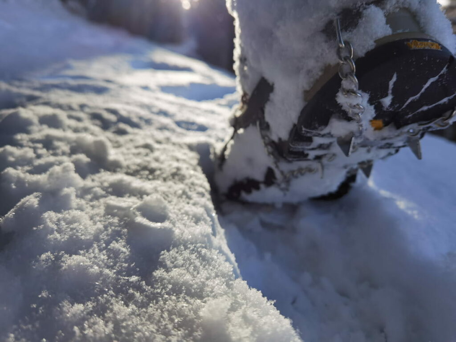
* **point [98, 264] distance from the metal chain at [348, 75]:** 17.2 centimeters.
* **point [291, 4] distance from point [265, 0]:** 2.0 centimeters.
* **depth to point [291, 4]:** 21.6 centimeters.
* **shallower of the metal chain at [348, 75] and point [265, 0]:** The metal chain at [348, 75].
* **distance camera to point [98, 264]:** 21.6 centimeters.
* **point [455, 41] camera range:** 21.3 centimeters.
